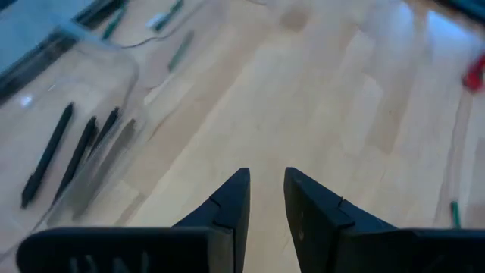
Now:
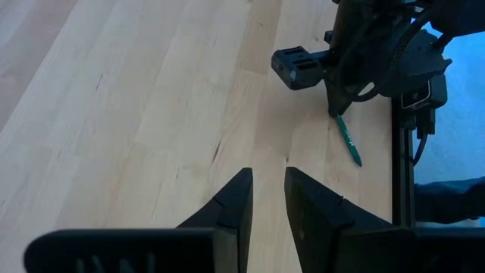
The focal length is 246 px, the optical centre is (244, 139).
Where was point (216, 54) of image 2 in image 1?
[351, 127]
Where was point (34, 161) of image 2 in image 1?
[206, 176]
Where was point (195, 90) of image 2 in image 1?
[332, 153]
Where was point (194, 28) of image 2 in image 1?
[337, 99]
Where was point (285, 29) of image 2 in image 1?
[409, 119]
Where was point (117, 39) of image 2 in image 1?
[278, 93]
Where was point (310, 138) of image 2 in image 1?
[418, 223]
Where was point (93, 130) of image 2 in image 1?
[251, 164]
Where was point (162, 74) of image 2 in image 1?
[308, 132]
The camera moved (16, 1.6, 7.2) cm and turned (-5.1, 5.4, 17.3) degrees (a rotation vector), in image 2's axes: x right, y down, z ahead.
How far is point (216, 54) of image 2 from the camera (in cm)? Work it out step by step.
Match in image 1: (351, 127)
Lens distortion: small
Without the rotation = (351, 127) rotated by (5.1, -5.4, -17.3) degrees = (315, 79)
Parallax in x = 315 - 216 = 99 px
Pixels from centre = 315 - 244 = 71 px
Depth = (focal length × move right - pixels from centre × move ahead) / parallax = (246 × 16 - 71 × 7.2) / 99 = (3936 - 511.2) / 99 = 3424.8 / 99 = 34.6 cm
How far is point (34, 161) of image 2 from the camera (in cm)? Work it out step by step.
Match in image 1: (206, 176)
Lens distortion: small
Without the rotation = (206, 176) rotated by (5.1, -5.4, -17.3) degrees = (192, 168)
Parallax in x = 192 - 34 = 158 px
Pixels from centre = 192 - 244 = -52 px
Depth = (focal length × move right - pixels from centre × move ahead) / parallax = (246 × 16 - (-52) × 7.2) / 158 = (3936 - (-374.4)) / 158 = 4310.4 / 158 = 27.3 cm
